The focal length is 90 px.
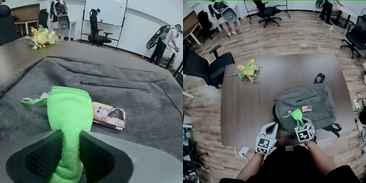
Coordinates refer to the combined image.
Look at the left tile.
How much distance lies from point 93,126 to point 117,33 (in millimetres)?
3239

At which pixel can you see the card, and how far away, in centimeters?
[107, 115], 16.9 centimeters

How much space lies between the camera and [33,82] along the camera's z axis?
179mm

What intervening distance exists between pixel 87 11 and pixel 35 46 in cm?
269.5

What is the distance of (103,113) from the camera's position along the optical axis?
6.68 inches

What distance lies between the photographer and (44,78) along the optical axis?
0.647ft

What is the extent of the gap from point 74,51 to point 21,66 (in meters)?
0.284

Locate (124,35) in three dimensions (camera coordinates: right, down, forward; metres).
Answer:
(1.154, -1.779, 2.712)

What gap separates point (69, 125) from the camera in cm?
10.1

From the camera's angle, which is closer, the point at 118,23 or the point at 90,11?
the point at 90,11

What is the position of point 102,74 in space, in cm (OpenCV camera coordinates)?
(2.9, -4.6, 24.0)

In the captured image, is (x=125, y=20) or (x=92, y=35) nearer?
(x=92, y=35)

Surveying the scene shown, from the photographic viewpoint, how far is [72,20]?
2.590m

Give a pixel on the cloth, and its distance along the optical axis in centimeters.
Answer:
[69,107], 10.9 centimeters

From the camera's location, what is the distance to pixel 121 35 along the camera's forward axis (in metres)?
2.713

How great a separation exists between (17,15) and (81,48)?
4.726 m

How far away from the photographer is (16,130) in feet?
0.348

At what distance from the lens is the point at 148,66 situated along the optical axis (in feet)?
1.700

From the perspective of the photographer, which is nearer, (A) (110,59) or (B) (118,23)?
(A) (110,59)
